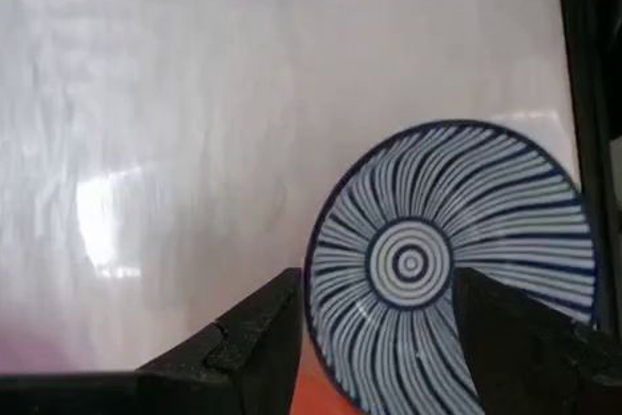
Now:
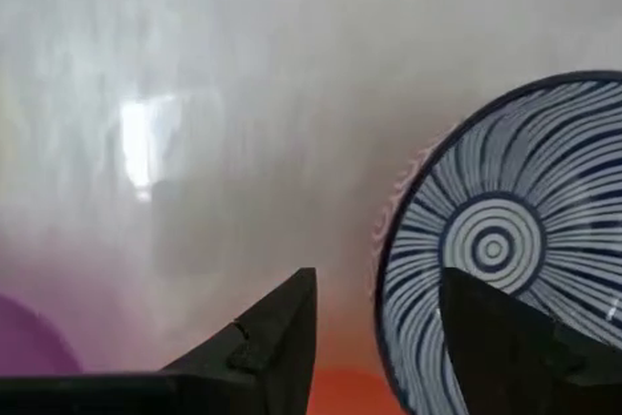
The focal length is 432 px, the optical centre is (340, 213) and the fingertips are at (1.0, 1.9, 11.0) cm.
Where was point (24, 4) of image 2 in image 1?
out of view
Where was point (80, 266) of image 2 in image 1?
[26, 327]
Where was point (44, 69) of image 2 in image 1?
out of view
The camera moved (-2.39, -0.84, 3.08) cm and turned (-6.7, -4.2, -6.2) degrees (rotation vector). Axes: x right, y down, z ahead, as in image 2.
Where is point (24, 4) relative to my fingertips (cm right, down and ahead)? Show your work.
Same point in image 1: out of view, so can't triangulate
Estimated depth ≈ 14.5 cm
Right of the camera ≈ -10.8 cm
Down from the camera ≈ -7.1 cm
From the fingertips = (right, down, depth) − fingertips = (-10.8, -7.1, 14.5) − (1.0, 1.9, 11.0) = (-11.8, -9.0, 3.5) cm
Is that point where the fingertips would close? no
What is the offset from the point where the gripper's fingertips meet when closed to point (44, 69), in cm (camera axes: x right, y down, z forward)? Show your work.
Same point in image 1: out of view, so can't triangulate
Estimated depth ≈ 14.8 cm
Right of the camera ≈ -10.3 cm
Down from the camera ≈ -5.0 cm
From the fingertips = (right, down, depth) − fingertips = (-10.3, -5.0, 14.8) − (1.0, 1.9, 11.0) = (-11.3, -6.9, 3.8) cm
Is that point where the fingertips would close? no
